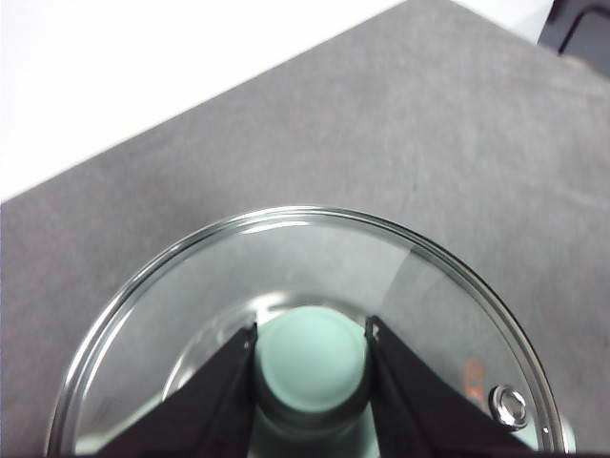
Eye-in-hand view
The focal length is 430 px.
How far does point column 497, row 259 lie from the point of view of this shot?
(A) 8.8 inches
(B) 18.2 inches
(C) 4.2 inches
B
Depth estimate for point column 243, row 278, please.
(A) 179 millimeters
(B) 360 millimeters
A
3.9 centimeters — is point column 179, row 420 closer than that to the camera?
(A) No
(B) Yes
A
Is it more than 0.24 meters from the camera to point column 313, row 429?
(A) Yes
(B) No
B
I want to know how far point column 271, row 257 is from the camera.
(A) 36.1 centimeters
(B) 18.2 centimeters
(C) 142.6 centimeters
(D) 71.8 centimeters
B
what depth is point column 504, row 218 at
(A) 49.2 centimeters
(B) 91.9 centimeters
A
